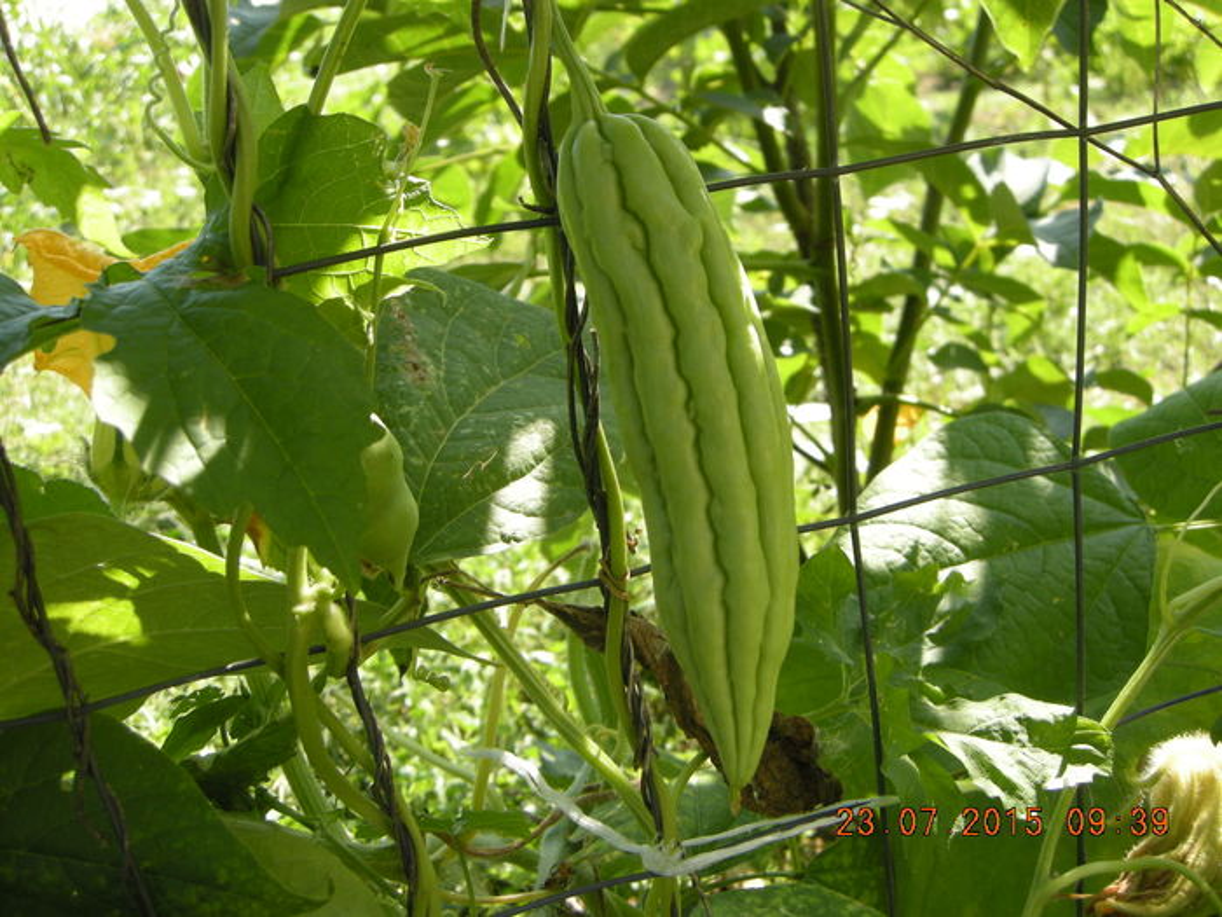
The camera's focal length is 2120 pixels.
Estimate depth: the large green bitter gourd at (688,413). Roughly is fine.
~0.74 meters.

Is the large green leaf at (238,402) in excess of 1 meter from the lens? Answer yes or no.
No.

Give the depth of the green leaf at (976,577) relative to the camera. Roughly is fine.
~1.04 meters.

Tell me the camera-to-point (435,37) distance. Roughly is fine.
~1.21 meters.

